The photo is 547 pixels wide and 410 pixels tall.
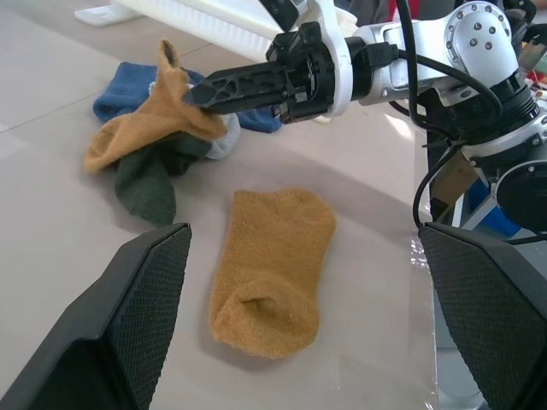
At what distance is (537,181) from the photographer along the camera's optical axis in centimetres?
25.8

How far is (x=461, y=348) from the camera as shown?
0.081m

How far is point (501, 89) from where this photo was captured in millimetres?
254

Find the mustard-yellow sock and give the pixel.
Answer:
[140, 128]

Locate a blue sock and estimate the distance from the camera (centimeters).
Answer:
(128, 86), 35.1 centimeters

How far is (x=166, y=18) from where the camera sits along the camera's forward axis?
41.3cm

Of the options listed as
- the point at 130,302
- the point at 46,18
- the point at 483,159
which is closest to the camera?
the point at 130,302

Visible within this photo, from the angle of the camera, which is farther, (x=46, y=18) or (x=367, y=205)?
(x=46, y=18)

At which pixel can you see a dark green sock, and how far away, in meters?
[149, 184], 0.264 meters

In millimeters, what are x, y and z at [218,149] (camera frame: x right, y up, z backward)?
(-56, 57, -335)

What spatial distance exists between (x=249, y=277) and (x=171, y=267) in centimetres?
14.5

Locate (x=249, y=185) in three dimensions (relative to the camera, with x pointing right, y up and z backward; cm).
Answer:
(-2.4, 2.1, -32.5)

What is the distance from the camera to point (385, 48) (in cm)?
22.9

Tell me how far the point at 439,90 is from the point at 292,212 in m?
0.157

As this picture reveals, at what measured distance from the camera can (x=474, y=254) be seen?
0.077m

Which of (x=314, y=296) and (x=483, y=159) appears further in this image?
(x=483, y=159)

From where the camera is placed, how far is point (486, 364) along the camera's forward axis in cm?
7.2

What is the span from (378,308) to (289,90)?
0.176 meters

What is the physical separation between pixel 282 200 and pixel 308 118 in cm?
8.6

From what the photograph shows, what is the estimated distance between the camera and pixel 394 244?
1.056 feet
